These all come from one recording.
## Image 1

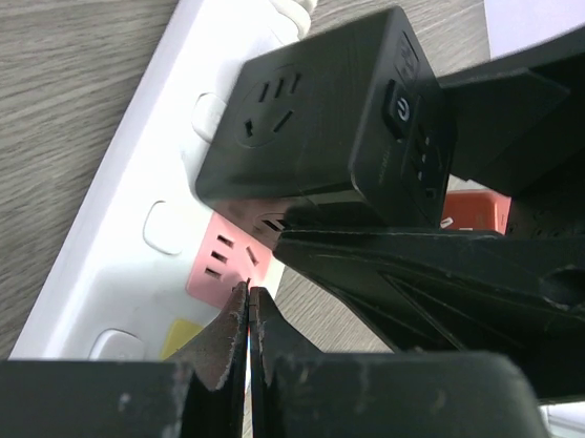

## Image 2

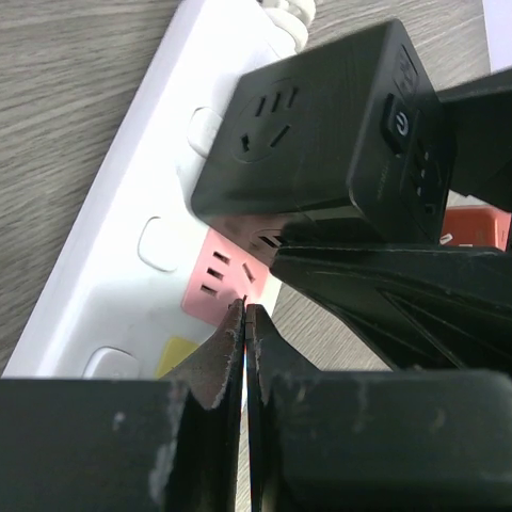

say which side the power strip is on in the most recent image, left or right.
left
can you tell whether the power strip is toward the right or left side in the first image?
left
